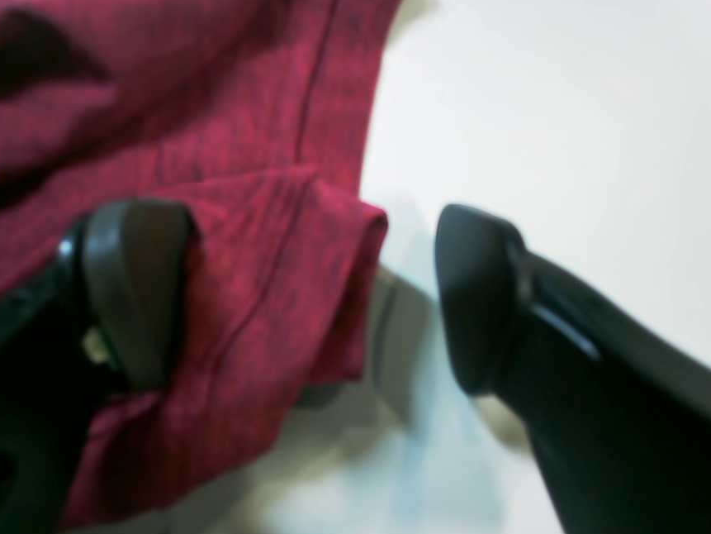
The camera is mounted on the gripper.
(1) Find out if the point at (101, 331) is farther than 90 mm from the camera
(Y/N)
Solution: N
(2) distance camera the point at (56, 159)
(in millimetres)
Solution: ~104 mm
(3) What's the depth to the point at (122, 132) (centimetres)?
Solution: ~10.6 cm
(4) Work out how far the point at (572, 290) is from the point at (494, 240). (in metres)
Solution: ~0.014 m
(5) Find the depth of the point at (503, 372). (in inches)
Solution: ~3.2 in
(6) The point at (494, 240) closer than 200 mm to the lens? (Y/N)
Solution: Y
